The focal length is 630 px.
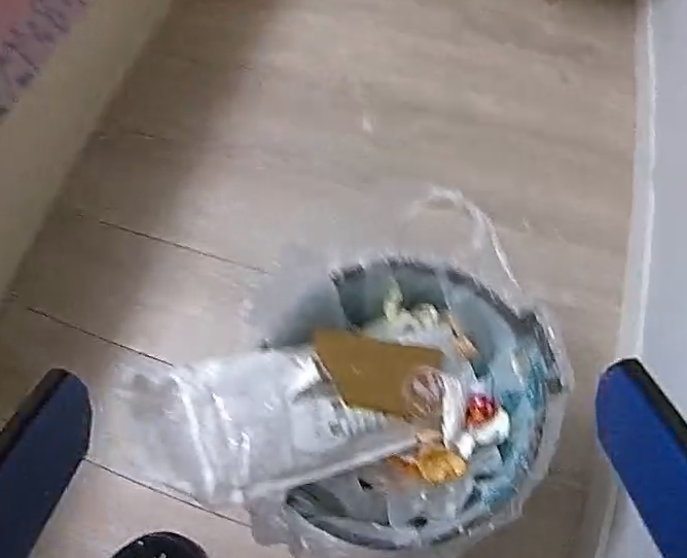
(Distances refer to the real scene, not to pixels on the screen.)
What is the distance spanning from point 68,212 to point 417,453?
68.4cm

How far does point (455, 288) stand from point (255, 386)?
19.3 centimetres

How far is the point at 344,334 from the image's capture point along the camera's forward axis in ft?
1.680

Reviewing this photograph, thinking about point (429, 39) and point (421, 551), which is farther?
point (429, 39)

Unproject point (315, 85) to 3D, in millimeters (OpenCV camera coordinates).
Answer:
(-46, -313, 994)

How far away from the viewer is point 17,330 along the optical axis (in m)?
0.839

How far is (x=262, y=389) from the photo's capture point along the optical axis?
46.4cm

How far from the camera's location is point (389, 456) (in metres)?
0.480

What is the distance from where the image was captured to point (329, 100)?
983 millimetres

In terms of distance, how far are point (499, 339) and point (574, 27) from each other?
786 millimetres

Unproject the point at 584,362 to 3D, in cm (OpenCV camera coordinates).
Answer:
(32.7, 12.0, 81.3)

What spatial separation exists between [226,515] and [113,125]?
0.638m

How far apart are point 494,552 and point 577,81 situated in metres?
0.763

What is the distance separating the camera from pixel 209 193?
920 mm

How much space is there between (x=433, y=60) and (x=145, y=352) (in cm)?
66.0

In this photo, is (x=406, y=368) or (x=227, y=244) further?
(x=227, y=244)

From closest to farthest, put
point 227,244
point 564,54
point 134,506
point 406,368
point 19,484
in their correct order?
point 19,484
point 406,368
point 134,506
point 227,244
point 564,54

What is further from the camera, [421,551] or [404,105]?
[404,105]

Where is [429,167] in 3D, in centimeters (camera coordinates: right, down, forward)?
(13.0, -16.7, 93.4)

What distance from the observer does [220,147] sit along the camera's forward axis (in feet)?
3.117

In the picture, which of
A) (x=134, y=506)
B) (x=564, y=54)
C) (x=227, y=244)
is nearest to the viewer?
(x=134, y=506)

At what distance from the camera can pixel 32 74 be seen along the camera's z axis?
731 mm

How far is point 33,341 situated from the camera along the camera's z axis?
32.82 inches
